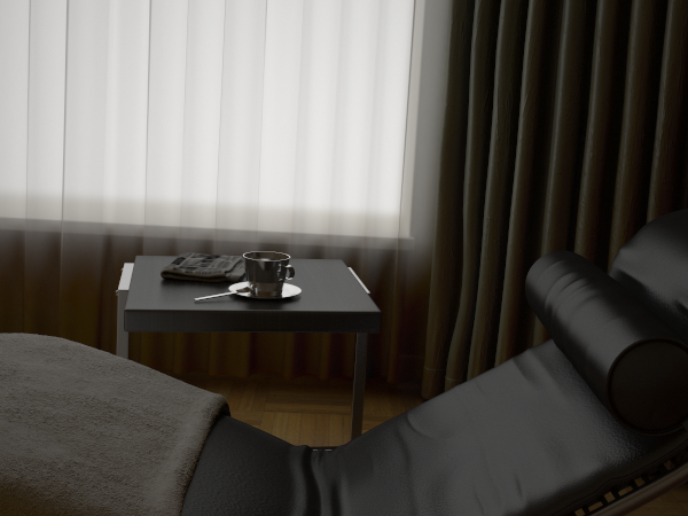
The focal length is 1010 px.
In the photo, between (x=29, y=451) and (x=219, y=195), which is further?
(x=219, y=195)

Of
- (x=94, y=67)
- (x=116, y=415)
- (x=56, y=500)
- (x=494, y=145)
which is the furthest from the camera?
(x=94, y=67)

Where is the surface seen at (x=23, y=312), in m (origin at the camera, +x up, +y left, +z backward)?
(-0.16, 0.95, -3.09)

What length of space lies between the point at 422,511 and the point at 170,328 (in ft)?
2.40

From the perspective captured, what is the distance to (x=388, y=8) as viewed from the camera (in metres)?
2.91

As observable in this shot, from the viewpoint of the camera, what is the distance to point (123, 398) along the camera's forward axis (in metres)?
1.63

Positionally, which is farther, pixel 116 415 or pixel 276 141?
pixel 276 141

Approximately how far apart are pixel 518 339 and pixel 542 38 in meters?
0.81

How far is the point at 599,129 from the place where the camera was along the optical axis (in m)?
2.52

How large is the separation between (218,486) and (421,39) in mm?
1745

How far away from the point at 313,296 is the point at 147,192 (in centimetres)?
105

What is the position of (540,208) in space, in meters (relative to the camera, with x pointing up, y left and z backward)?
(0.14, -0.53, -2.72)

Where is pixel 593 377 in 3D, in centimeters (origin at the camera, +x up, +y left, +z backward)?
(-15, -32, -130)

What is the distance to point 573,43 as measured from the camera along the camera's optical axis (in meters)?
2.53

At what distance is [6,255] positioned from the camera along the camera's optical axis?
3.05 m

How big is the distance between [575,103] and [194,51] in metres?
1.10

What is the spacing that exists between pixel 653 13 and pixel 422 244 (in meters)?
1.00

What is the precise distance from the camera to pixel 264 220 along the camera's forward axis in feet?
10.1

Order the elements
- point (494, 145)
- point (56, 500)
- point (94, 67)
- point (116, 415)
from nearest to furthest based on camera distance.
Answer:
point (56, 500)
point (116, 415)
point (494, 145)
point (94, 67)

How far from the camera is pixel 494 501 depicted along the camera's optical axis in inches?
52.9

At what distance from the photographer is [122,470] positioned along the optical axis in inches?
55.1

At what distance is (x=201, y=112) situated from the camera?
2984 mm

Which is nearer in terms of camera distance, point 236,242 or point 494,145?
point 494,145
